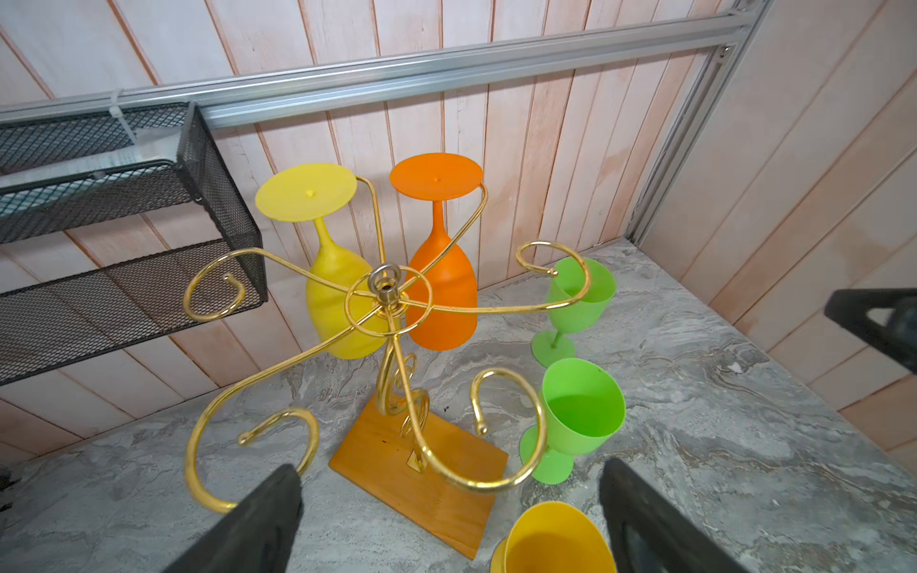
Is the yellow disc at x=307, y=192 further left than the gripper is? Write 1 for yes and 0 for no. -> 1
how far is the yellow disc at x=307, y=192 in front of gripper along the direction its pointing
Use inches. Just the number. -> 7.4
